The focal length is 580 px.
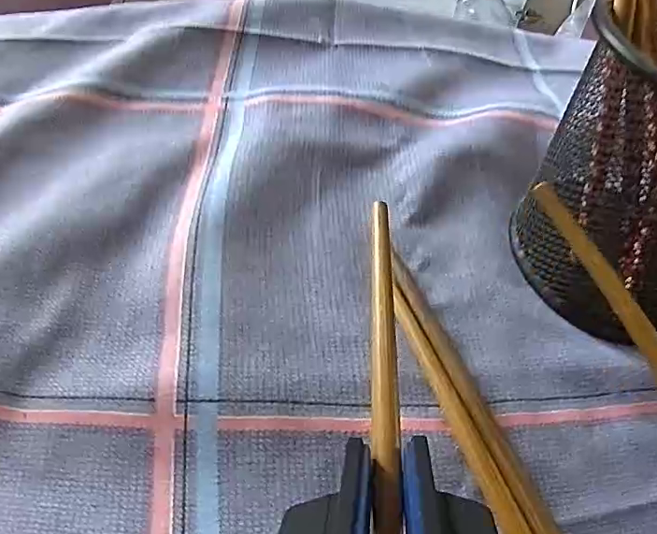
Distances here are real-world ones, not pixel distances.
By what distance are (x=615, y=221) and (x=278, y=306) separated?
111mm

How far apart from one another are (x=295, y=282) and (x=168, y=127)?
98 mm

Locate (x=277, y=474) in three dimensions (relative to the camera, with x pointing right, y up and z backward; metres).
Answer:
(-0.015, -0.056, -0.149)

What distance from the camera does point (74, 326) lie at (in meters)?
0.17

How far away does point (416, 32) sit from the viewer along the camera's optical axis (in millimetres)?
313

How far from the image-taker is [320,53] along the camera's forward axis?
286 mm

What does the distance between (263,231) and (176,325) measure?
0.05 meters

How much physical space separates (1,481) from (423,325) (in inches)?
5.48

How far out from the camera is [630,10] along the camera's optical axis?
0.16 meters

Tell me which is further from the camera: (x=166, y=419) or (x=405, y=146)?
(x=405, y=146)

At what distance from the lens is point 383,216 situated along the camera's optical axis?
19.9 cm

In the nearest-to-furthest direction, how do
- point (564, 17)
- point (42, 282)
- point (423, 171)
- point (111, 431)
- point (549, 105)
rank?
point (111, 431) < point (42, 282) < point (423, 171) < point (549, 105) < point (564, 17)

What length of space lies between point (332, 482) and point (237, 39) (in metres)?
0.23

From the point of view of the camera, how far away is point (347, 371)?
0.17m

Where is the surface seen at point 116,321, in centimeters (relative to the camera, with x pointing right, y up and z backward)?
(-6.7, -1.6, -17.3)

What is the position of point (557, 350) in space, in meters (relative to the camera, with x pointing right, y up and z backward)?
(0.079, -0.028, -0.186)

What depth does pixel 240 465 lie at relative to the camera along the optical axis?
0.488ft

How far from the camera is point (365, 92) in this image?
0.27m

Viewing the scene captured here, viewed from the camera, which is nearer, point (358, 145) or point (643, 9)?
point (643, 9)

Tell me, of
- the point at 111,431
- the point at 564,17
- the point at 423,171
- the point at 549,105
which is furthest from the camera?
the point at 564,17

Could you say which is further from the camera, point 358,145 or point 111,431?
point 358,145

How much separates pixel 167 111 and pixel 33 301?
11.0 centimetres

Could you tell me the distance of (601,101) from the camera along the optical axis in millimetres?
156
